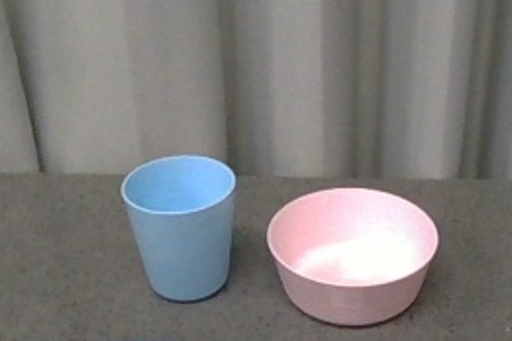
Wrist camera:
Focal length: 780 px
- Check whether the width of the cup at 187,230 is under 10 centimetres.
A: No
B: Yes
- B
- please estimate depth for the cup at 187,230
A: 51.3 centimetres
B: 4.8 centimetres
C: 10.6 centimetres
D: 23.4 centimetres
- A
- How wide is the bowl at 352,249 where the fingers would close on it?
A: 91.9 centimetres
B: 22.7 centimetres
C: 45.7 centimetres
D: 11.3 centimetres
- D
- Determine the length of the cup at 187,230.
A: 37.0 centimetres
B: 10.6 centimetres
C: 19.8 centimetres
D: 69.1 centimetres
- B
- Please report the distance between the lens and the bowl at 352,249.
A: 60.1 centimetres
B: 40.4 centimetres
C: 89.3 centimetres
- A
